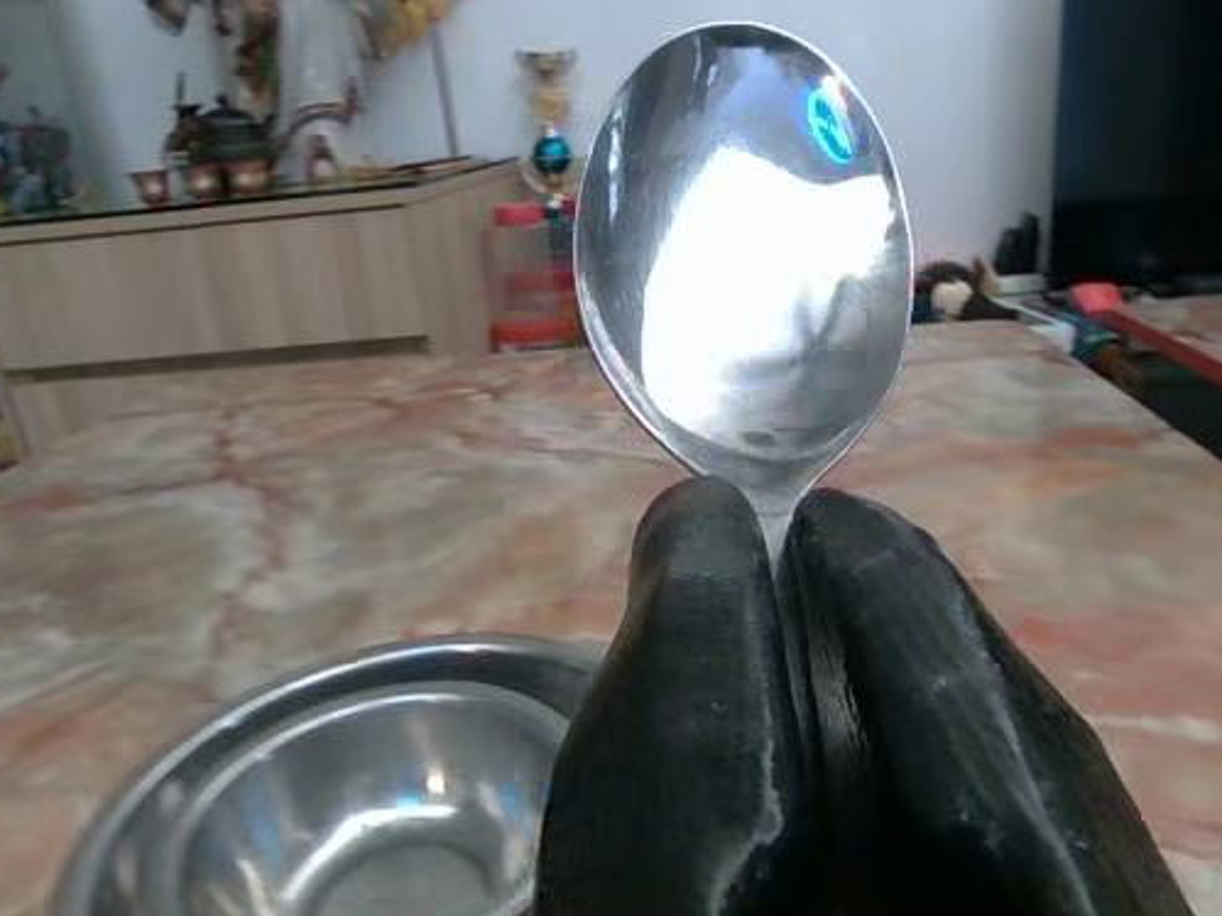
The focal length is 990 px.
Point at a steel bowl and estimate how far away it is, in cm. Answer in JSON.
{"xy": [329, 851], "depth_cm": 28.5}
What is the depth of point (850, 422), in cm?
11.8
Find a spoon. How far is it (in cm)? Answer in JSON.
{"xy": [743, 251], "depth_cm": 11.9}
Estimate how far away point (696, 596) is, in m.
0.072
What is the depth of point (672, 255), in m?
0.118
